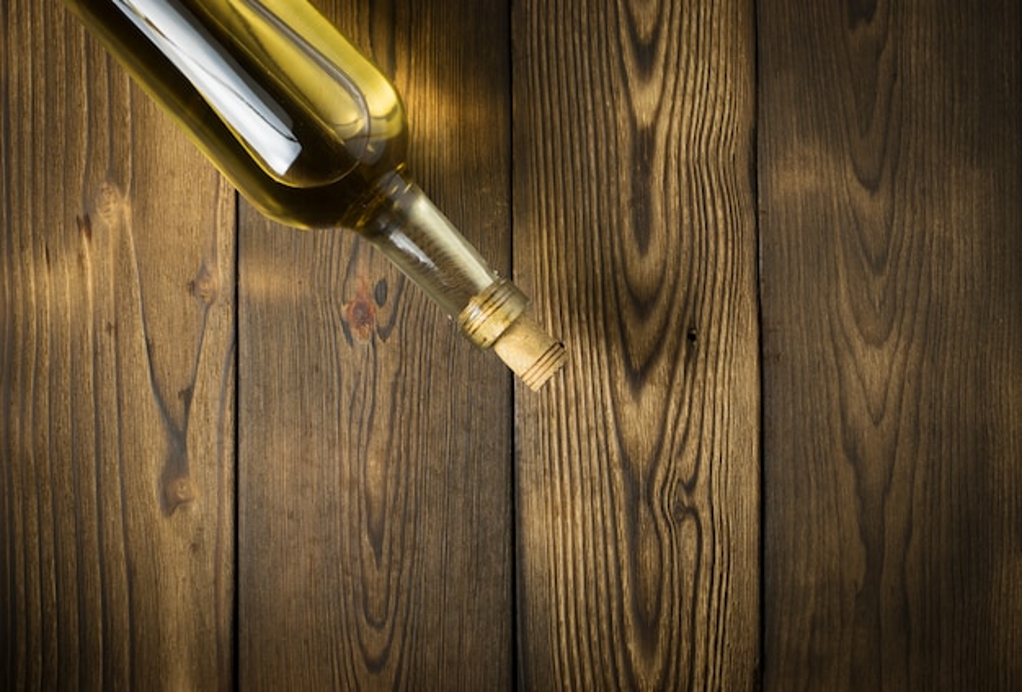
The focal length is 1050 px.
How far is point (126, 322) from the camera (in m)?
0.497
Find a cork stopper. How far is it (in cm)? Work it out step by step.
Pixel: (511, 333)
Endpoints: (475, 296), (552, 374)
Apparent size = √((552 - 475)² + (374 - 296)²) = 110 px
True size ≈ 4.4 cm
Distance = focal length × true size / apparent size = 1050 × 4.4 / 110 = 42.0 cm
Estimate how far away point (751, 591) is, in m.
0.482
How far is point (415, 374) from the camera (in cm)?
48.9
